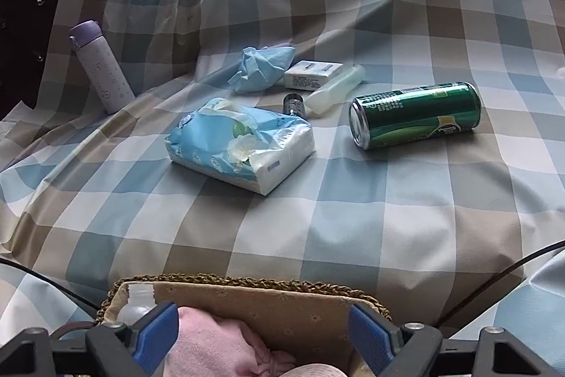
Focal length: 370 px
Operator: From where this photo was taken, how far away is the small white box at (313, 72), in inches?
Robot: Around 18.7 in.
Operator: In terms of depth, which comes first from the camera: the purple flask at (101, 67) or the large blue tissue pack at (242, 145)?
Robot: The large blue tissue pack, I think.
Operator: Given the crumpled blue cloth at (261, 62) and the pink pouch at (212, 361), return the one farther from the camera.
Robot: It's the crumpled blue cloth.
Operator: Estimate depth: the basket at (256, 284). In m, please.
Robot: Its depth is about 0.273 m.
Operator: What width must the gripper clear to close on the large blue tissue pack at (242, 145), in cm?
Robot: It's about 8.0 cm across.
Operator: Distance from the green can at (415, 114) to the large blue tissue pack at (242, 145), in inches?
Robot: Roughly 6.8 in.
